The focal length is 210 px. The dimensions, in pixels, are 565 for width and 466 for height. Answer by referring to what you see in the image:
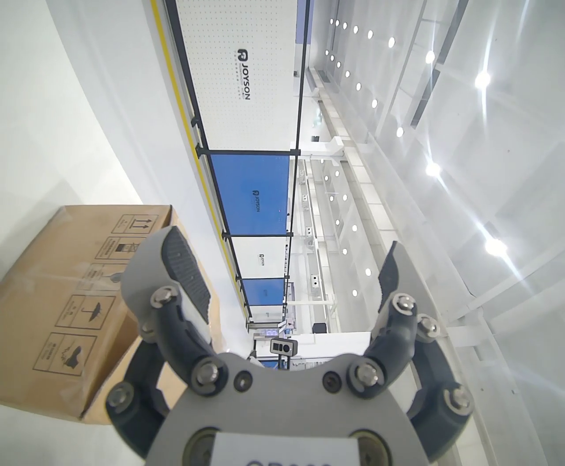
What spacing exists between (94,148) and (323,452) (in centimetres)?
48.6

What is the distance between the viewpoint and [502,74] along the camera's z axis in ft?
9.93

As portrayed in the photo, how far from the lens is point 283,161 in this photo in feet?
8.43

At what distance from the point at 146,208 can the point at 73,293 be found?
0.417 ft

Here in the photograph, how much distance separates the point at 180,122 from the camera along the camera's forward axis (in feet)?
6.50

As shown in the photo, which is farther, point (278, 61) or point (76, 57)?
point (278, 61)

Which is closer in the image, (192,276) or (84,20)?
(192,276)

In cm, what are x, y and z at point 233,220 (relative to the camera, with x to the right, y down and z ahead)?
(-83.7, -19.6, 326.7)

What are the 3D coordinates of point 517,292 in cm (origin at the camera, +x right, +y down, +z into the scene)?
(380.8, 99.7, 319.8)

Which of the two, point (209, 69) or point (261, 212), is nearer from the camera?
point (209, 69)

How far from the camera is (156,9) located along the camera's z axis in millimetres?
1423

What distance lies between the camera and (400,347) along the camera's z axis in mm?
67

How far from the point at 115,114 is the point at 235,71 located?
116.8 centimetres

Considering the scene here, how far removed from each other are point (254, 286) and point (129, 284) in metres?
4.70

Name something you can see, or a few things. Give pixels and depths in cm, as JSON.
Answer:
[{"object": "box", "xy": [66, 283], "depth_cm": 21.6}]

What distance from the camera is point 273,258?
4.03 metres

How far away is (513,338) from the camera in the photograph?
10.712 ft

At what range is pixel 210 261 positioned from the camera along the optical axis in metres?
2.94
